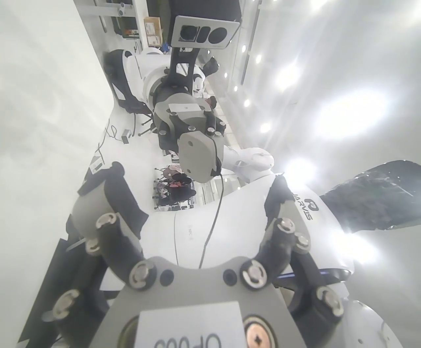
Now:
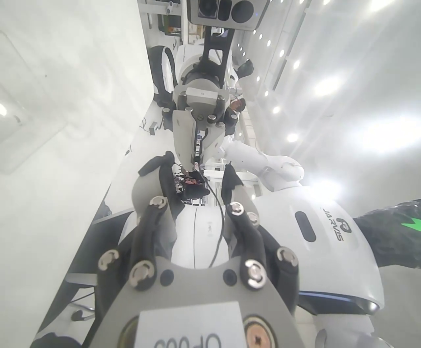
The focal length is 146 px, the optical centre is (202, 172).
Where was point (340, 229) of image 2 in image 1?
[308, 209]
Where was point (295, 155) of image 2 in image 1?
[270, 144]
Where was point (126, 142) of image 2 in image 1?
[87, 159]
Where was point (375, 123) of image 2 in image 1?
[332, 106]
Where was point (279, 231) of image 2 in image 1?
[256, 221]
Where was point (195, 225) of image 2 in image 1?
[175, 231]
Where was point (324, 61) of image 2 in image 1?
[282, 53]
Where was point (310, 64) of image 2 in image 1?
[271, 57]
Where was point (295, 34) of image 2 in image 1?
[253, 30]
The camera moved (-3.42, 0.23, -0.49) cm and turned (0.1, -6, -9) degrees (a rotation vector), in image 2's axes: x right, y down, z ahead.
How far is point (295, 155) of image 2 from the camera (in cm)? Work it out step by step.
Match in image 1: (270, 144)
Lens distortion: small
Without the rotation = (270, 144) rotated by (-0.1, 6, 9) degrees = (293, 155)
Parallax in x = 293 - 295 = -2 px, too small to triangulate
Depth: about 454.6 cm
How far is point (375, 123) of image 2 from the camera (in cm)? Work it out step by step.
Match in image 1: (332, 106)
Lens distortion: small
Without the rotation = (332, 106) rotated by (-0.1, 6, 9) degrees = (372, 124)
Parallax in x = 372 - 375 = -3 px, too small to triangulate
Depth: about 279.4 cm
